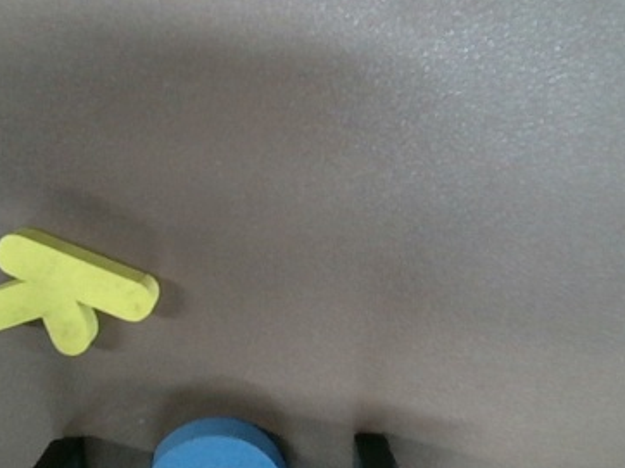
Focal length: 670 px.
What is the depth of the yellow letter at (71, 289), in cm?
14.4
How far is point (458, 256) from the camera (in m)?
0.140
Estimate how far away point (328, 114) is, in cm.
13.4
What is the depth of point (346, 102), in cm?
13.3
